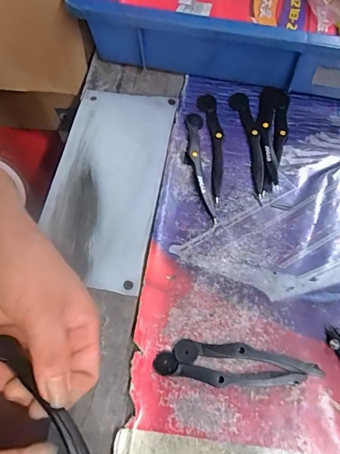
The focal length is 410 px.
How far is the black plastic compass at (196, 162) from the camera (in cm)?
37.7
